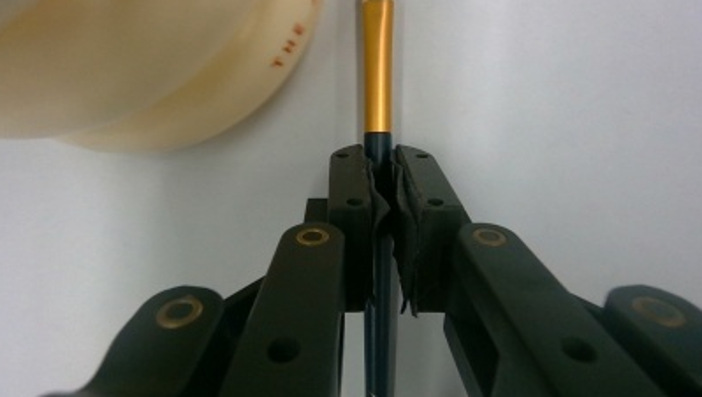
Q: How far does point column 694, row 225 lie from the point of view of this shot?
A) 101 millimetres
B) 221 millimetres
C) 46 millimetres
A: A
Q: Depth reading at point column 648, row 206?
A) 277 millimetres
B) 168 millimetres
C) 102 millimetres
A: C
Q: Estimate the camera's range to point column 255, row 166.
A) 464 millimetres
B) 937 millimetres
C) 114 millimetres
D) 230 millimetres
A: C
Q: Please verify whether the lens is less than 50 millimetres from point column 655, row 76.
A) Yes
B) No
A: B
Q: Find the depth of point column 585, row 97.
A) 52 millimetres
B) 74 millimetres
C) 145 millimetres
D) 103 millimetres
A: D
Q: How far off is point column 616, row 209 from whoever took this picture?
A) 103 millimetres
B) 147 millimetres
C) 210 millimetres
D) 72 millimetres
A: A
